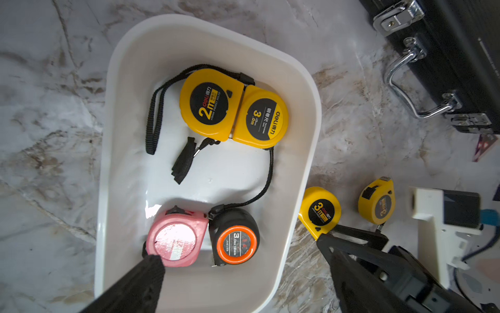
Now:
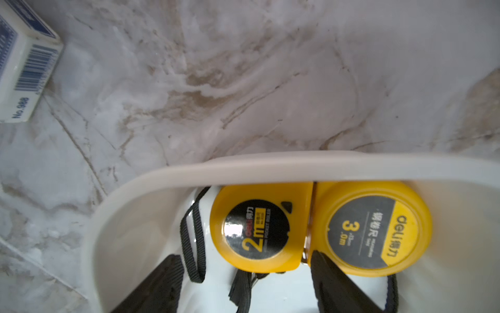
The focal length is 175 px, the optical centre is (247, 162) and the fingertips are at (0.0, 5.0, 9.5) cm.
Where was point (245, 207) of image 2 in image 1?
[206, 86]
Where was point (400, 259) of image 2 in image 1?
[275, 135]
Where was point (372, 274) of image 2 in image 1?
[262, 145]
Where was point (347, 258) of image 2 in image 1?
[253, 133]
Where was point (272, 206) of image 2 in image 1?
[221, 91]
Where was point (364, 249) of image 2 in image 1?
[261, 128]
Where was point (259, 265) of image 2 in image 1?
[205, 129]
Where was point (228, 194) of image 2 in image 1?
[198, 74]
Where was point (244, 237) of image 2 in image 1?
[201, 106]
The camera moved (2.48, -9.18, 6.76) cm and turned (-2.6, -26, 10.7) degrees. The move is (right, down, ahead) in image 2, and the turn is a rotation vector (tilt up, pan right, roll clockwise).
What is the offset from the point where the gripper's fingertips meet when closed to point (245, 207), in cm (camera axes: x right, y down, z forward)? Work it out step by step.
Same point in image 1: (206, 86)
Lens distortion: small, but non-square pixels can throw off triangulation
Estimated depth ~ 9.0 cm
Right of the camera = (x - centre x) * depth / focal length = (245 - 247) * 9.0 / 175 = -0.1 cm
Down from the camera = (y - centre y) * depth / focal length = (207 - 162) * 9.0 / 175 = 2.3 cm
From the fingertips = (right, down, depth) - fingertips = (-0.1, 2.3, 9.0) - (0.0, 5.0, 9.5) = (-0.1, -2.7, -0.5) cm
Would the fingertips close on that exact spot? no
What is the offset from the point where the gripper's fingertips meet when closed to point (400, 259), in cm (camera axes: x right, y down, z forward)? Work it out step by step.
Same point in image 1: (275, 135)
Lens distortion: small
Without the rotation = (275, 135) rotated by (2.6, 26, -10.7) degrees = (362, 106)
Parallax in y = 106 - 259 = -153 px
Pixels from centre = 106 - 162 = -56 px
Depth = (focal length * move down - pixels from centre * move ahead) / parallax = (175 * (-9.18) - (-56) * 6.76) / (-153) = (-1606.5 - (-378.56)) / (-153) = -1227.94 / (-153) = 8.0 cm
Right of the camera ~ 7.1 cm
Down from the camera ~ 4.1 cm
From the fingertips = (right, down, depth) - fingertips = (7.1, 4.1, 8.0) - (0.0, 5.0, 9.5) = (7.1, -0.9, -1.5) cm
Would the fingertips close on that exact spot? no
